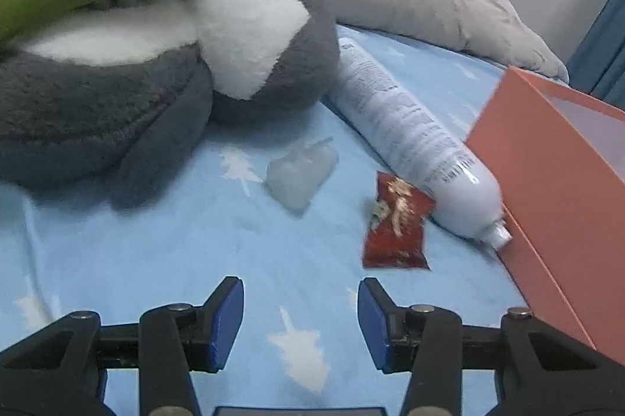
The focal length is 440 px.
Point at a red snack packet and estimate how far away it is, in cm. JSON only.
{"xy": [397, 225], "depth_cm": 29.1}
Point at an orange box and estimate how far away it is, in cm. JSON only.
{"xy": [614, 252], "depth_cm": 23.6}
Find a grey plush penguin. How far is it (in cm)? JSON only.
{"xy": [115, 94], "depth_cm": 20.9}
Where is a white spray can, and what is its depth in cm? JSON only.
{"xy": [411, 135], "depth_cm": 33.8}
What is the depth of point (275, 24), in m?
0.280
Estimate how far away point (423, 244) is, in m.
0.296
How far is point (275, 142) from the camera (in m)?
0.334
